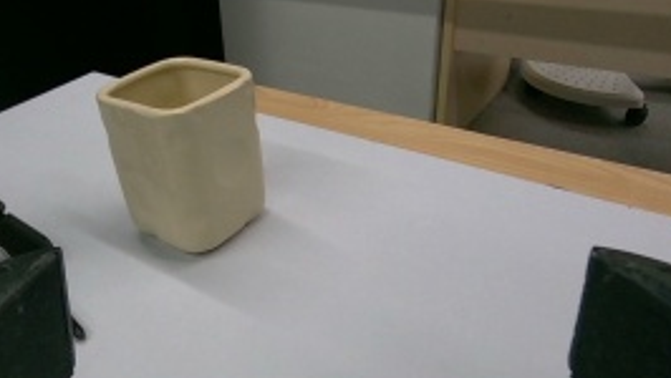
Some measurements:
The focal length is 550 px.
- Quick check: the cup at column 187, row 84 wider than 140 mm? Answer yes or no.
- no
